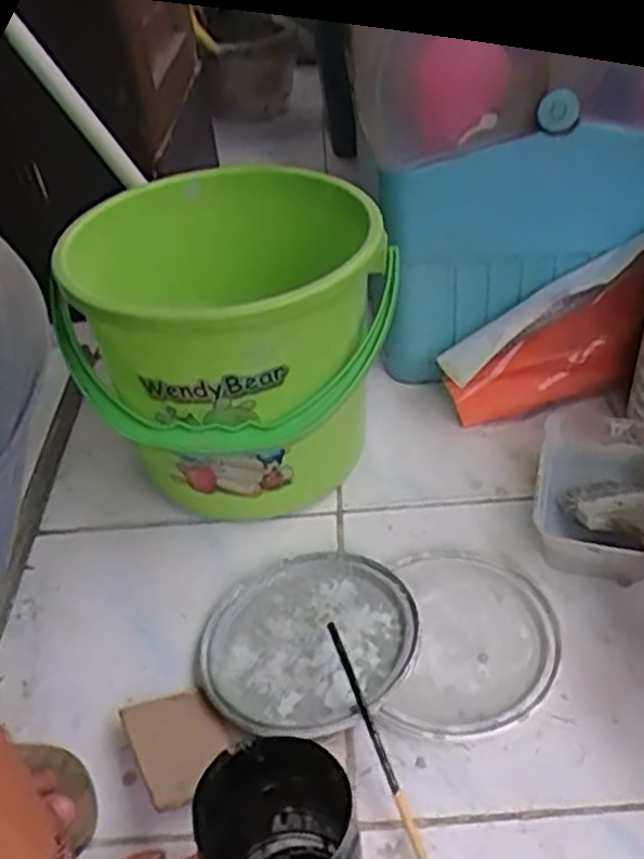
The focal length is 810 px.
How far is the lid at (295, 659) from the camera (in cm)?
64.5
